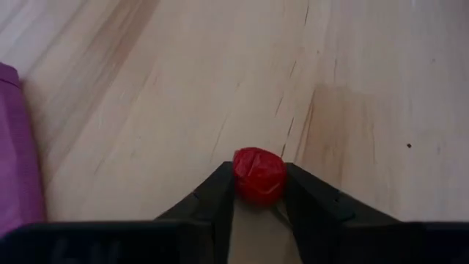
1. Which side of centre, left or right, is the only one the part of the purple cloth near <22, 201> is present in?
Left
2. Where, left or right, would the purple cloth near <22, 201> be in a left-right mirrored copy of the picture?
Right
